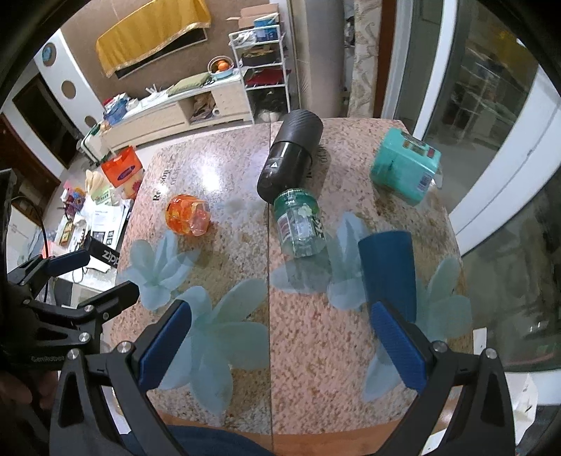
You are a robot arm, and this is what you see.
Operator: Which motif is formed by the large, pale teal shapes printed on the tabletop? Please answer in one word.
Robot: Floral
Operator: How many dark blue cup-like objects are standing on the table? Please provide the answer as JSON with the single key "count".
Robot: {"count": 1}
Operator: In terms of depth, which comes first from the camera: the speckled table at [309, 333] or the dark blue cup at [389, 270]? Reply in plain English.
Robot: The dark blue cup sits closer.
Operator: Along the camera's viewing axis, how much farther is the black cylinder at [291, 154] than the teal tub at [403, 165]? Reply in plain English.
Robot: 1.8 inches farther.
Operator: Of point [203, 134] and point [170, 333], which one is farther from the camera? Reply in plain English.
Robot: Point [203, 134] is further away.
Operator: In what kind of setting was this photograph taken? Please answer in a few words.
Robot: An indoor, cluttered living space
